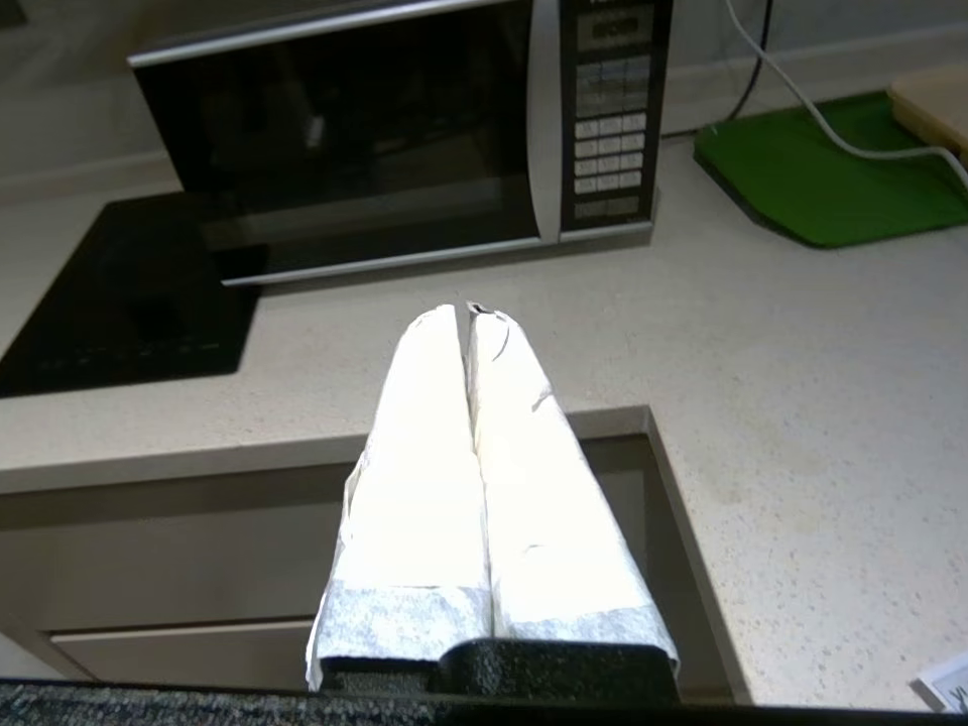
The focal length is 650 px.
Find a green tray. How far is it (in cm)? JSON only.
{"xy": [842, 200], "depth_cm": 72.4}
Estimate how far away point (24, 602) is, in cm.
87.5
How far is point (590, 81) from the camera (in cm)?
59.0
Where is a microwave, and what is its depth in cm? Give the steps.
Location: (393, 134)
Endpoints: (163, 142), (657, 142)
Span in the image = 657 - 163 = 494 px
True span ≈ 48.3 cm
Distance = focal length * true span / span in the image = 650 * 48.3 / 494 = 63.6 cm
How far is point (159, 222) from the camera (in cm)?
94.5
